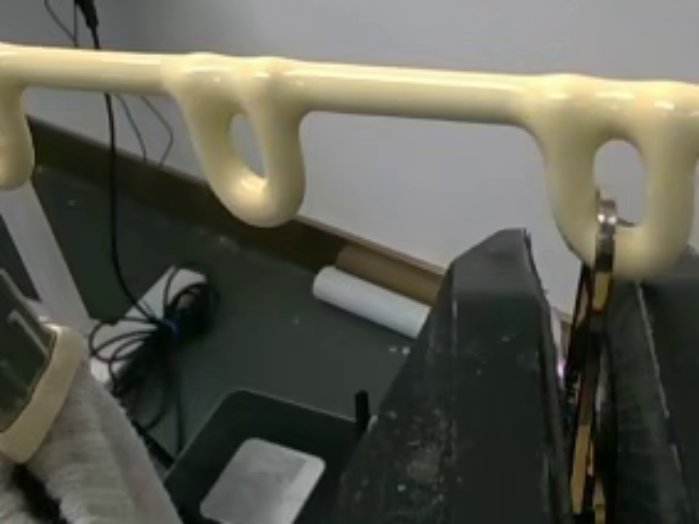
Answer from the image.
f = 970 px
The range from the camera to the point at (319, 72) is 0.09m.
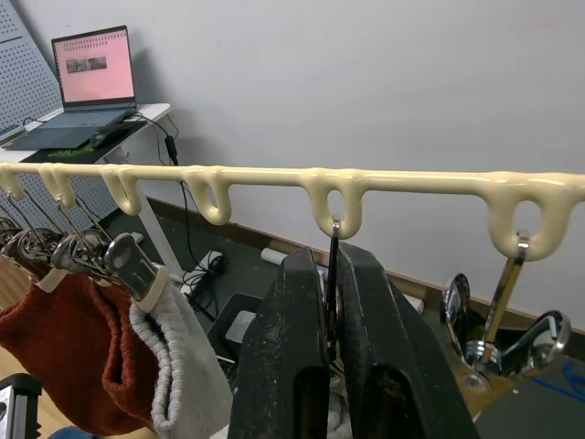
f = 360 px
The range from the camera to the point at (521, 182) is 0.08m.
